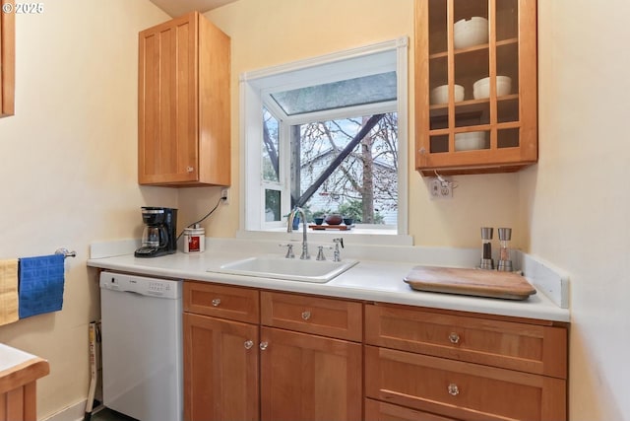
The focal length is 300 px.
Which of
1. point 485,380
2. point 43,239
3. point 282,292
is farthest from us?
point 43,239

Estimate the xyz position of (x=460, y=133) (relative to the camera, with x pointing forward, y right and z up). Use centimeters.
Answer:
(127, 61, 33)

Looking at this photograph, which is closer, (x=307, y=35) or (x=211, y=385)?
(x=211, y=385)

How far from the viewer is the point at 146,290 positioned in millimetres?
1482

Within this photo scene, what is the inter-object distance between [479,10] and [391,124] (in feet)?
2.77

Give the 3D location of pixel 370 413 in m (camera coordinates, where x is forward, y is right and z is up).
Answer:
(1.10, 0.20, -0.75)

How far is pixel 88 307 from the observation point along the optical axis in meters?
1.73

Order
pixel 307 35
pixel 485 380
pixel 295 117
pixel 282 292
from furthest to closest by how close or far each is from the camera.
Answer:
pixel 295 117 > pixel 307 35 > pixel 282 292 > pixel 485 380

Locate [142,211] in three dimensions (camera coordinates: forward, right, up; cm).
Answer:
(193, -111, -1)

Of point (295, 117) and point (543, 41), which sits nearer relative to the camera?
point (543, 41)

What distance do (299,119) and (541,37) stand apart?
60.8 inches

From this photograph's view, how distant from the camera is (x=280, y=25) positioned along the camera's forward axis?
1933 mm

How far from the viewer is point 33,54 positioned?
1.48 meters

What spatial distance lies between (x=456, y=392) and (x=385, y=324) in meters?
0.30

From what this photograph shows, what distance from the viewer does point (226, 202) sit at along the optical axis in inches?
82.0

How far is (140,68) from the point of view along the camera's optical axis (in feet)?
6.54

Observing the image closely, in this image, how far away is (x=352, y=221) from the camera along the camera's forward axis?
6.72 ft

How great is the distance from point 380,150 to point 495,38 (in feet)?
3.08

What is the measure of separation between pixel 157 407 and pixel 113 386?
0.35 meters

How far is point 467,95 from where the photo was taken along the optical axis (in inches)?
50.1

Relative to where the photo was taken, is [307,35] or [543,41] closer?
[543,41]

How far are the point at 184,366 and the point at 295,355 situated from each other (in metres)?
0.61

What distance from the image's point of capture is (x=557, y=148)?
0.96 metres
